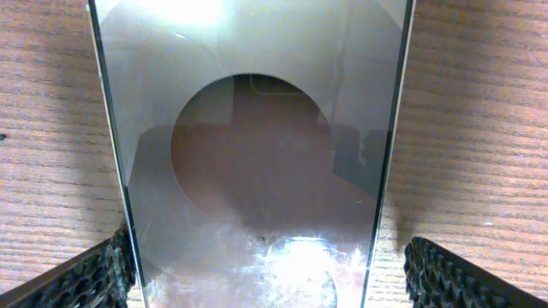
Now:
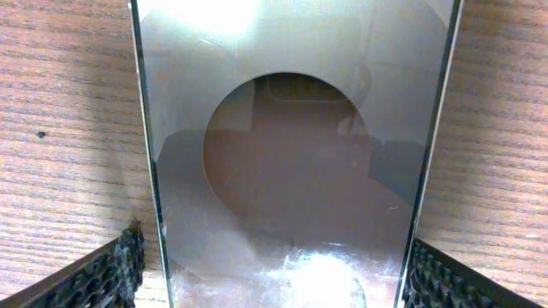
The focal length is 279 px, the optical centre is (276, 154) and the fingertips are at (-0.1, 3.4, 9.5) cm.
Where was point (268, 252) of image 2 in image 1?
[240, 249]
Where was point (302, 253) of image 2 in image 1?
[273, 248]
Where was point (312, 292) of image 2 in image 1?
[285, 284]
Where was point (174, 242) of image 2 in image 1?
[146, 241]
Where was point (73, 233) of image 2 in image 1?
[41, 236]
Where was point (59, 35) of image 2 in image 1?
[16, 34]
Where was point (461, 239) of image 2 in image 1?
[424, 229]
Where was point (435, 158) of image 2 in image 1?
[396, 153]
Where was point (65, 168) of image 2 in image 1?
[29, 170]
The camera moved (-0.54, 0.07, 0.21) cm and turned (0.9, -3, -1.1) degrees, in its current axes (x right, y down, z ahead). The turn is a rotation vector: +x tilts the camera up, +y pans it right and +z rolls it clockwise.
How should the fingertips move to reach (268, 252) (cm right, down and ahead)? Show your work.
In image 1: (240, 249)
Lens distortion: small
With the camera's turn undone = (240, 249) rotated by (-0.9, 3, 1.1) degrees = (253, 253)
Parallax in x = 253 − 268 = -15 px
Pixels from centre = 253 − 276 = -23 px
Depth = (focal length × move right − pixels from centre × move ahead) / parallax = (279 × (-0.54) − (-23) × 0.21) / (-15) = (-150.66 − (-4.83)) / (-15) = -145.83 / (-15) = 9.7 cm
Right of the camera = (x − centre x) × depth / focal length = (268 − 276) × 9.7 / 279 = -0.3 cm
Down from the camera = (y − centre y) × depth / focal length = (252 − 154) × 9.7 / 279 = 3.4 cm
Offset = (right, down, depth) − fingertips = (-0.3, 3.4, 9.7) − (-0.1, 3.4, 9.5) = (-0.2, 0.0, 0.2) cm
Between the fingers? yes
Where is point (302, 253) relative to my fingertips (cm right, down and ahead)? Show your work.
In image 1: (273, 248)
Lens distortion: small
With the camera's turn undone = (273, 248) rotated by (-0.9, 3, 1.1) degrees = (286, 253)
Parallax in x = 286 − 302 = -16 px
Pixels from centre = 286 − 276 = 10 px
Depth = (focal length × move right − pixels from centre × move ahead) / parallax = (279 × (-0.54) − 10 × 0.21) / (-16) = (-150.66 − 2.1) / (-16) = -152.76 / (-16) = 9.5 cm
Right of the camera = (x − centre x) × depth / focal length = (302 − 276) × 9.5 / 279 = 0.9 cm
Down from the camera = (y − centre y) × depth / focal length = (253 − 154) × 9.5 / 279 = 3.4 cm
Offset = (right, down, depth) − fingertips = (0.9, 3.4, 9.5) − (-0.1, 3.4, 9.5) = (1.0, 0.0, 0.0) cm
Between the fingers? yes
